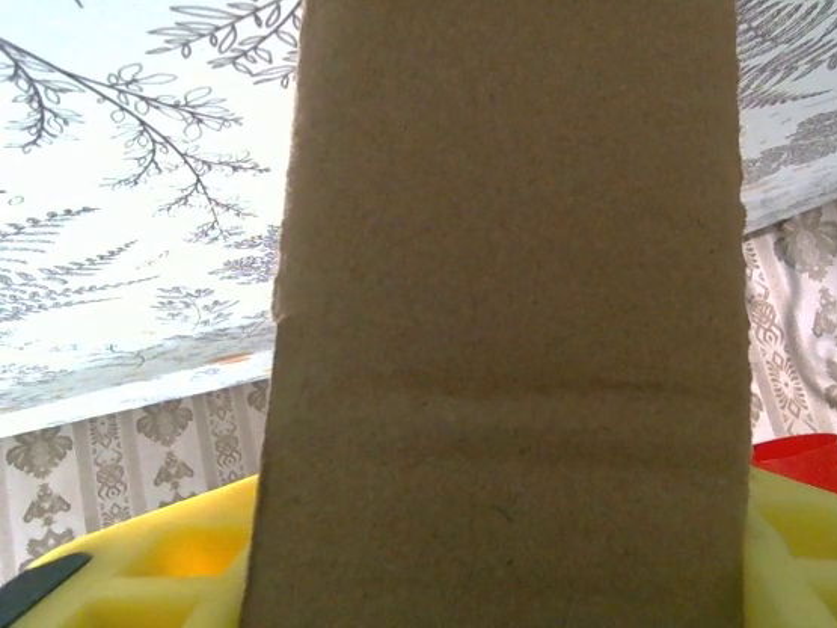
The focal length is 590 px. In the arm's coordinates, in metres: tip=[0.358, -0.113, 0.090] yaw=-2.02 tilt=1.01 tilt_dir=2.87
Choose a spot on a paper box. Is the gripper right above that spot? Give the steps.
Paper box: pixel (505, 281)
Where the gripper would land: (379, 57)
Error right in the image ≈ 0.009 m
Error up in the image ≈ 0.034 m (as if seen from straight overhead; perspective puts the point's pixel below the landing spot)
Image right, in the arm's axes = (cos(yaw), sin(yaw)) = (cos(-2.02), sin(-2.02)) = (-0.434, -0.901)
Image up, in the arm's axes = (-sin(yaw), cos(yaw)) = (0.901, -0.434)
Move = error right · image right + error up · image up = 0.009 · (-0.434, -0.901) + 0.034 · (0.901, -0.434) = (0.027, -0.023) m
New position = tip + move = (0.358, -0.113) + (0.027, -0.023) = (0.385, -0.136) m
Length of the move = √(0.027² + (-0.023)²) = 0.035 m
Lined up (within 0.02 m)? 0.035 ≥ 0.02, so no
